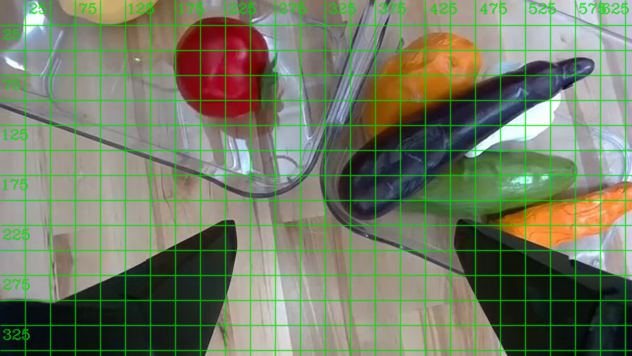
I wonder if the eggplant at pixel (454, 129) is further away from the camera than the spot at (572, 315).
yes
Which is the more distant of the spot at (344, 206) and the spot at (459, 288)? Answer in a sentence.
The spot at (459, 288), it's more distant.
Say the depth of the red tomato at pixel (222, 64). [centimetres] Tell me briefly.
Roughly 21.2 cm.
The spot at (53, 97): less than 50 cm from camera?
yes
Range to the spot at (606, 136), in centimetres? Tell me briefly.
27.3 cm, roughly.
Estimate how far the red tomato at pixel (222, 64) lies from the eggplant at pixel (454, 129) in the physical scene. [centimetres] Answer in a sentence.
It's about 15.3 cm.
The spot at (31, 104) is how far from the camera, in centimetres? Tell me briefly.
26.5 cm from the camera.
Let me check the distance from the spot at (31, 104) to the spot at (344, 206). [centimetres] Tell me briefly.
Estimated: 27.6 cm.
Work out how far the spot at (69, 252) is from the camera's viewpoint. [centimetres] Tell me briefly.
Depth: 25.6 cm.
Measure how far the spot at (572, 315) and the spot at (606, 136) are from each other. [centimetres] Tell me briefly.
About 29.3 cm, straight-line.
